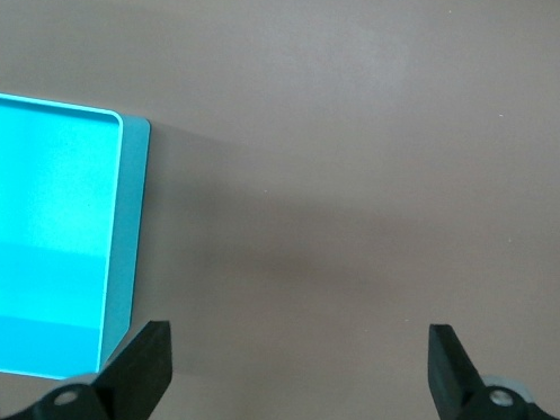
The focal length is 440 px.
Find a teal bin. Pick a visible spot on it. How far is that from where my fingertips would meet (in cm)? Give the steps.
Where the fingertips would meet: at (301, 333), depth ~ 16.4 cm
Teal bin: at (56, 169), depth ~ 57.4 cm
Ahead = object depth - fingertip depth = 57.4 - 16.4 = 41.0 cm
Right of the fingertips ~ -35.1 cm
Down from the fingertips ~ -6.1 cm
Total distance = sqrt(ahead**2 + right**2 + down**2) = sqrt(41.0**2 + (-35.1)**2 + (-6.1)**2) = 54.3 cm
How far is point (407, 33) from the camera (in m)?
0.552
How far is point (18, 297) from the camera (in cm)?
59.5
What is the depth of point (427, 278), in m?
0.595
